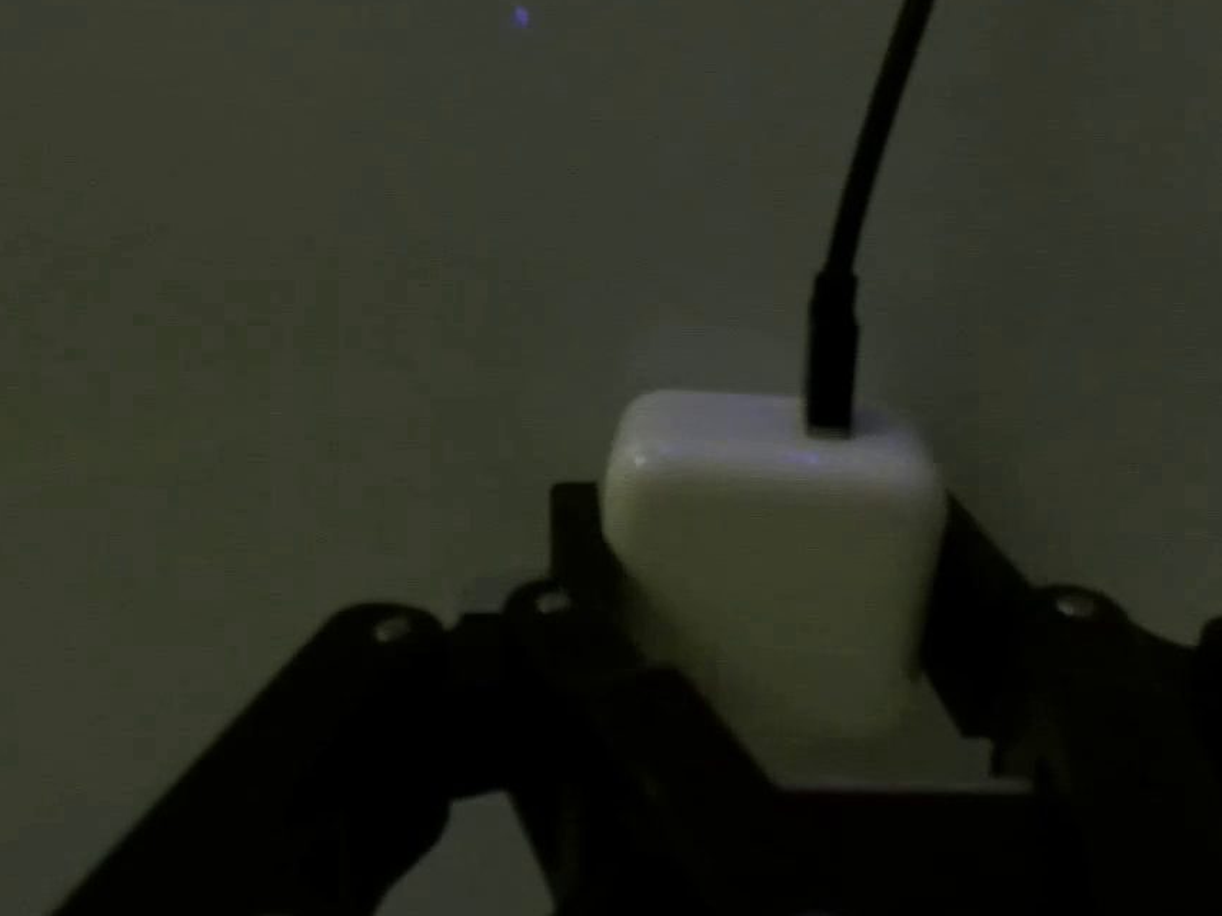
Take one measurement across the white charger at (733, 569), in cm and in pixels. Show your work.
Real size ≈ 4.4 cm
Edges: (612, 548), (923, 603)
Apparent size = √((923 - 612)² + (603 - 548)²) = 316 px
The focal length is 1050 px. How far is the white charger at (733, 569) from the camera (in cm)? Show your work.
Depth = focal length · real size / apparent size = 1050 · 4.4 / 316 = 14.6 cm
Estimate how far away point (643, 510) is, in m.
0.146
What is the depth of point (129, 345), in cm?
17.9
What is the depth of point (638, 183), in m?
0.163
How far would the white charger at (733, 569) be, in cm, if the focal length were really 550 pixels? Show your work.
Depth = focal length · real size / apparent size = 550 · 4.4 / 316 = 7.7 cm
